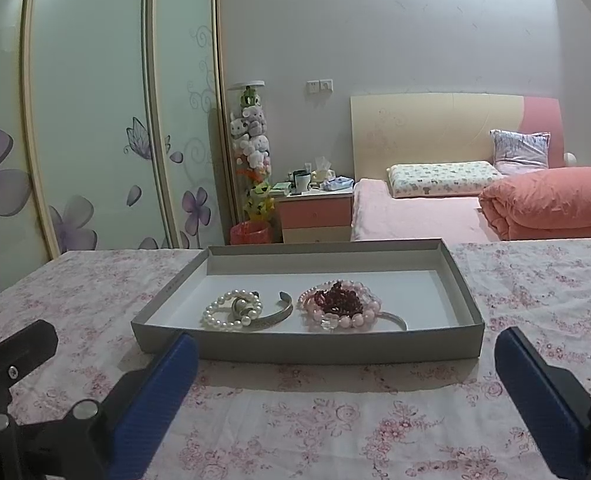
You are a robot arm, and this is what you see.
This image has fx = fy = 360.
distance from camera to the spot at (216, 192) in cm? Tell me briefly. Roughly 231 centimeters.
distance from camera to the spot at (333, 34) in cm? Tell me briefly. Roughly 208 centimeters.
distance from camera to the spot at (259, 428) in cm? Tell me briefly. Roughly 23 centimeters.
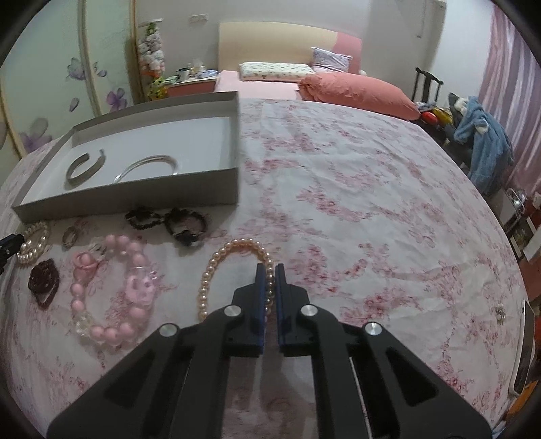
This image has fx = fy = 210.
distance from camera to the spot at (301, 76) in cm? Tell me briefly. Roughly 142 centimeters.
distance from camera to the spot at (173, 287) in cm? Tell me briefly. Roughly 12 centimeters.
distance from camera to the spot at (428, 175) in cm? Tell me briefly. Roughly 23 centimeters.
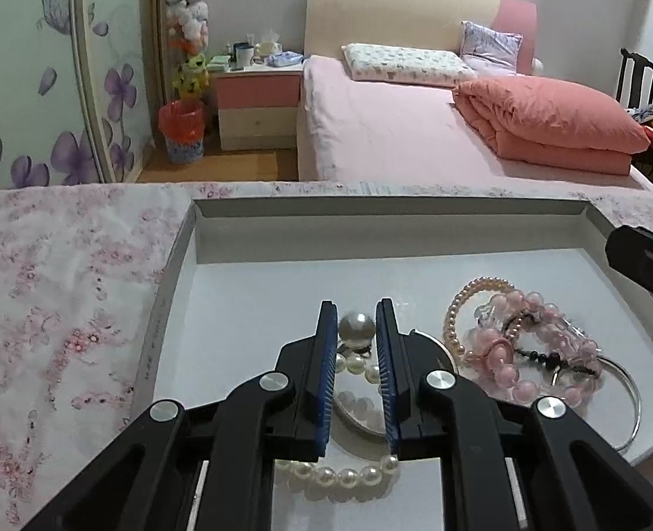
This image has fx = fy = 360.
distance from camera to the spot at (611, 59) in cm? Tell me briefly. Roughly 181 centimeters.
distance from camera to the spot at (481, 125) in cm? Tell me briefly. Roughly 115 centimeters.
distance from camera to the spot at (129, 43) in cm? Tell me briefly. Roughly 131 centimeters.
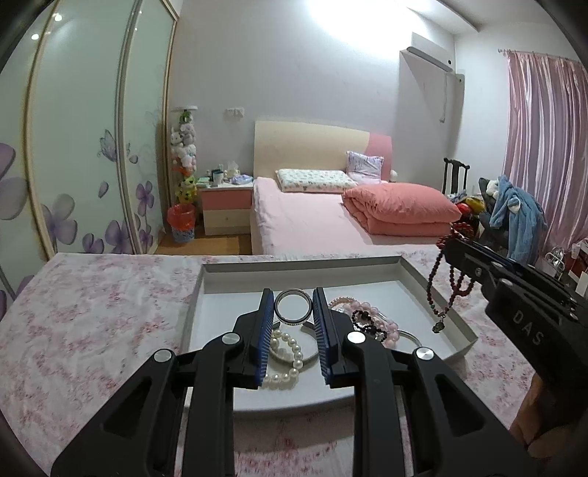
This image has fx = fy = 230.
distance from camera to the spot at (312, 349) in cm? Tell me briefly. Roughly 23 centimeters.
distance from camera to the spot at (271, 242) in cm? Tell me briefly. Roughly 108 centimeters.
distance from camera to the spot at (294, 86) in cm? Tell me briefly. Roughly 181 centimeters.
